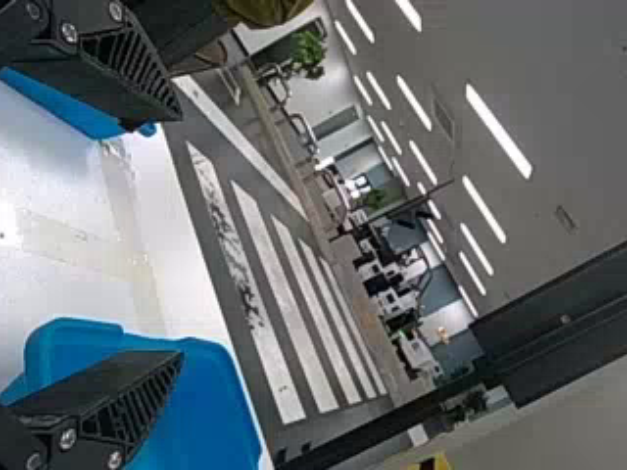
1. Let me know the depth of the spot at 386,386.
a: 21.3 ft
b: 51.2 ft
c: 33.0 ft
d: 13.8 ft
a
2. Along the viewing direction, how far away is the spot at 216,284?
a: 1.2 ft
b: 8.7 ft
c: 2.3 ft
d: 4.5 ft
b
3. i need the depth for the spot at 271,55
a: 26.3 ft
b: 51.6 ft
a
